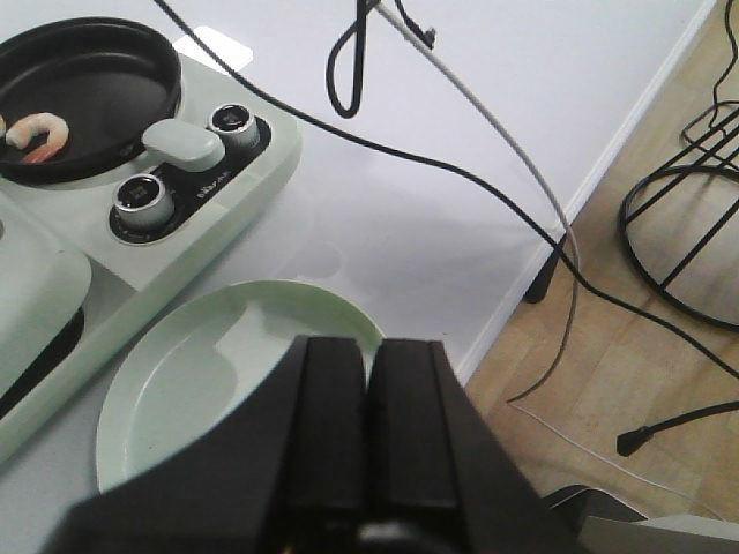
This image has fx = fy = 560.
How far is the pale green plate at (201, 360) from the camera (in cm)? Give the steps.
Actual size ≈ 16.6 cm
Edges: (100, 417), (349, 303)
Size in pixels = √((349 - 100)² + (417 - 303)²) = 274 px
Depth = focal length · actual size / size in pixels = 560 · 16.6 / 274 = 33.9 cm
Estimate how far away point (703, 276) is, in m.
1.347
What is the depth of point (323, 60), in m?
0.562
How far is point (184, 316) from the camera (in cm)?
38.1
